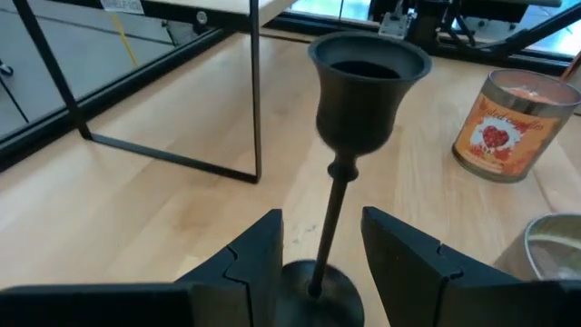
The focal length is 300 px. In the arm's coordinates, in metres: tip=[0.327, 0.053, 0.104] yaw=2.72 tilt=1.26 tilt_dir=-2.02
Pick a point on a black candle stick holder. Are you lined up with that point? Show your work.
Black candle stick holder: pixel (349, 144)
Spot straight below the gripper: (320, 218)
Gap right in the picture ≈ 0.005 m
Gap up in the picture ≈ 0.001 m
Picture right, in the arm's axes = (cos(yaw), sin(yaw)) = (cos(2.72), sin(2.72)) = (-0.912, 0.409)
Picture up, in the arm's axes = (-sin(yaw), cos(yaw)) = (-0.409, -0.912)
Move = gap right · picture right + gap up · picture up = 0.005 · (-0.912, 0.409) + 0.001 · (-0.409, -0.912) = (-0.005, 0.001) m
Target = tip + move = (0.327, 0.053) + (-0.005, 0.001) = (0.322, 0.054) m
Length of the move = √((-0.005)² + 0.001²) = 0.005 m
Lined up (within 0.02 m)? 0.005 < 0.02, so yes
